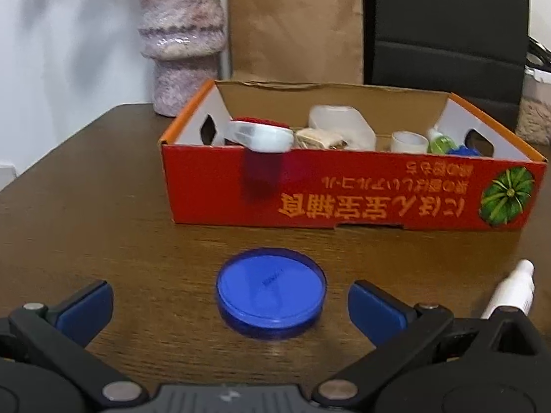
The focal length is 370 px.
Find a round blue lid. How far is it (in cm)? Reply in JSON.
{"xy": [270, 294], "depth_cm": 21.4}
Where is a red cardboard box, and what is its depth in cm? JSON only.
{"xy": [352, 186], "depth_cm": 26.8}
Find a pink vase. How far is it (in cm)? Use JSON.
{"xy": [181, 33], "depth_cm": 49.1}
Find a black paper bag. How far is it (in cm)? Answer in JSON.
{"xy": [448, 11], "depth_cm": 41.2}
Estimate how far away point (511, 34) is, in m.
0.395
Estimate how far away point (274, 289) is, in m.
0.217
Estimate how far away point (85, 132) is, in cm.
52.9
